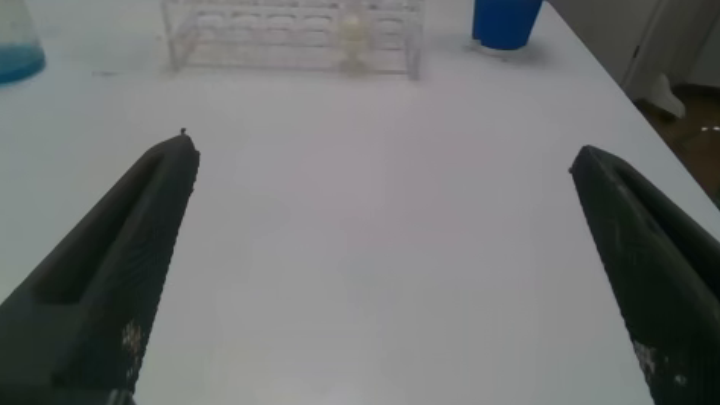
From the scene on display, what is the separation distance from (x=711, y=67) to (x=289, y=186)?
203.5cm

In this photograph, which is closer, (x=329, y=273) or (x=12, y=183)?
(x=329, y=273)

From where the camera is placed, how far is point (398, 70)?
483 mm

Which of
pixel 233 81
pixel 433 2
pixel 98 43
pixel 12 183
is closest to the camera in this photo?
pixel 12 183

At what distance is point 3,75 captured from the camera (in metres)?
0.43

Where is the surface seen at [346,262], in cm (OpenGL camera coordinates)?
(-0.9, -3.7, -30.7)

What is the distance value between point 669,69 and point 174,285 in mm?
1940

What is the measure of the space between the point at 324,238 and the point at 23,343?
0.26m

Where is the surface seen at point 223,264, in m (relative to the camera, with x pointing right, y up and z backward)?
(-0.084, -0.037, -0.301)

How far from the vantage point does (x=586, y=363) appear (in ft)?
0.88

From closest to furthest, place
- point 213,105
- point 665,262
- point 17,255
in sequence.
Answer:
point 665,262, point 17,255, point 213,105

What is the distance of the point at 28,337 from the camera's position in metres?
0.07

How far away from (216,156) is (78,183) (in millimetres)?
99

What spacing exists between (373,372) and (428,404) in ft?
0.10

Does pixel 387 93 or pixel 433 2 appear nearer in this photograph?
pixel 387 93

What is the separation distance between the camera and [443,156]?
15.28 inches

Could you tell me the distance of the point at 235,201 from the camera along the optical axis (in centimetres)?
34.1

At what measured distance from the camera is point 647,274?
3.61 inches

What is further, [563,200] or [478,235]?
[563,200]

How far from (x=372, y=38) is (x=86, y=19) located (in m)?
0.34

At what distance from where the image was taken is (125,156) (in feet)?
1.21

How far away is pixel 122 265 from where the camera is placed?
0.263 ft

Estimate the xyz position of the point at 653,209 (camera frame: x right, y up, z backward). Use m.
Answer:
(0.057, -0.001, -0.098)
